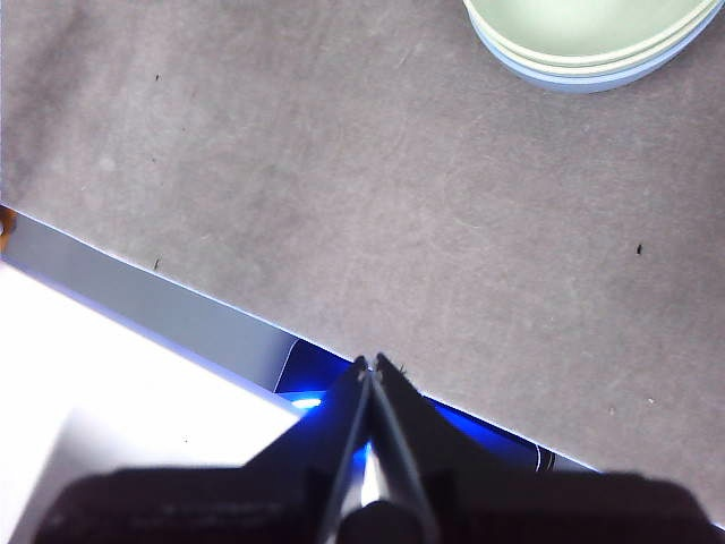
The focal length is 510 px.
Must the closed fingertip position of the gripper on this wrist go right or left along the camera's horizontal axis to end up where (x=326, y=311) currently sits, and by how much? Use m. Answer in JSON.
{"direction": "left", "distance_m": 0.032}

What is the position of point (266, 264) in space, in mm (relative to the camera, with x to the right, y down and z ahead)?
(-78, -4, 381)

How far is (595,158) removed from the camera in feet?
1.024

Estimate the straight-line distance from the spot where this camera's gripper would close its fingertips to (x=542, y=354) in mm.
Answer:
208

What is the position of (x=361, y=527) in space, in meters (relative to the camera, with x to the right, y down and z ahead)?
(-0.001, 0.036, 0.072)

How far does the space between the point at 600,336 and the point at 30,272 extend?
48.3 centimetres

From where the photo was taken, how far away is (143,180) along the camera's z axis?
1.398 feet

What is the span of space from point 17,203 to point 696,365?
1.811 ft

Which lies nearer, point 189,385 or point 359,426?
point 359,426

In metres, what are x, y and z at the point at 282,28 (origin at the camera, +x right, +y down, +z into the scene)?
(-0.068, -0.185, 0.394)

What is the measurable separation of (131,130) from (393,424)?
1.395 ft

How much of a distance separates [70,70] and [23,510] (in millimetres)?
396

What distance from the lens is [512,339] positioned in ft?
1.044

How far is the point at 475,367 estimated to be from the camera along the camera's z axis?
324 millimetres

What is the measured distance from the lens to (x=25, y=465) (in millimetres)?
450

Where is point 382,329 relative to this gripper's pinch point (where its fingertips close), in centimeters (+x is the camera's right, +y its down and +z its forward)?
(0.7, 1.4, 21.3)

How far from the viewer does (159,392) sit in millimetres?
412

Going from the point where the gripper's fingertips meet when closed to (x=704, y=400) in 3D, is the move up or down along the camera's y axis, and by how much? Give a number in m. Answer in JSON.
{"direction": "down", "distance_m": 0.046}

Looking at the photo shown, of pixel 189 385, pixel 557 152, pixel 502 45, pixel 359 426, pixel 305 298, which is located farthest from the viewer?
pixel 189 385

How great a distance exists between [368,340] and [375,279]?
4.2cm

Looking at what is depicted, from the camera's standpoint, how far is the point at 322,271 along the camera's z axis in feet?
1.200

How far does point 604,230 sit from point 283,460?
0.278 meters

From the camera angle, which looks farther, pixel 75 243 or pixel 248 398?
pixel 75 243

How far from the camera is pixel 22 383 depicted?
458mm

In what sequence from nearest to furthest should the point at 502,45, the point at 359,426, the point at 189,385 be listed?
the point at 359,426 → the point at 502,45 → the point at 189,385

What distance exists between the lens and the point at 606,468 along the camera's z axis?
0.966ft
